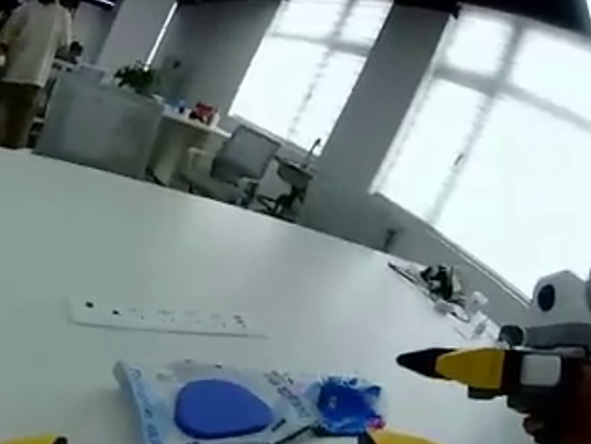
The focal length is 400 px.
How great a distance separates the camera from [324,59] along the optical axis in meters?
3.740

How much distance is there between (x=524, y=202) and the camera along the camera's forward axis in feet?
7.295

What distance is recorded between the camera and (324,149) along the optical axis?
134.74 inches

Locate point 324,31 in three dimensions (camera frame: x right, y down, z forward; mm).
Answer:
(381, -1985, 3808)

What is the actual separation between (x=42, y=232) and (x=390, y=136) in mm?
2808

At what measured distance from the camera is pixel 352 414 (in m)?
0.476

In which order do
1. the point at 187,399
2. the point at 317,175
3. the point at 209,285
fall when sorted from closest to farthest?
the point at 187,399 → the point at 209,285 → the point at 317,175

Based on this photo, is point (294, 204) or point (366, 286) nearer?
point (366, 286)

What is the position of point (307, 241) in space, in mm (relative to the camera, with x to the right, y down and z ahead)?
(39, 61, 1250)

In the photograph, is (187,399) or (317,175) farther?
(317,175)

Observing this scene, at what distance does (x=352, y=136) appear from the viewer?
3241 millimetres

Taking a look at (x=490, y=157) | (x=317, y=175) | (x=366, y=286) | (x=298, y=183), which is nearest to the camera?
(x=366, y=286)

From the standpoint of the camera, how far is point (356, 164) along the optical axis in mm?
3158

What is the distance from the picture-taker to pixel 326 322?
0.736m

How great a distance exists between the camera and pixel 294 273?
0.898 metres

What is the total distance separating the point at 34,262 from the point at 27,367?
7.64 inches

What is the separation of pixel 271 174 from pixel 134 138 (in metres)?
1.929

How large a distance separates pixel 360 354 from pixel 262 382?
11.91 inches

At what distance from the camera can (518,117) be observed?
2330mm

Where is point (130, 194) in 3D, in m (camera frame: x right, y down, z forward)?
(-0.371, -0.068, 0.847)

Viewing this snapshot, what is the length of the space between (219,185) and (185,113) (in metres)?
0.950

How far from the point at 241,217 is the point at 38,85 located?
2.000m

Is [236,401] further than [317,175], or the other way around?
[317,175]
